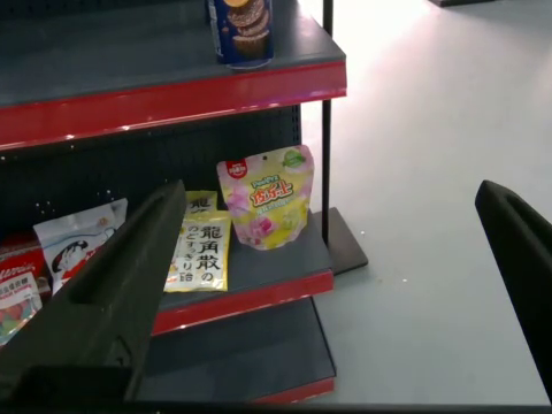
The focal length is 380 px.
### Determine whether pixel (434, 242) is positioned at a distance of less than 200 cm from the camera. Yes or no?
Yes

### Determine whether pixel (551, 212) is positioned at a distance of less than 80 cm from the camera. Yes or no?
No

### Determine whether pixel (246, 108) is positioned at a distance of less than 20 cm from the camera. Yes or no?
No

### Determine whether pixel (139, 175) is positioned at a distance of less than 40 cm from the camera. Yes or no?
No

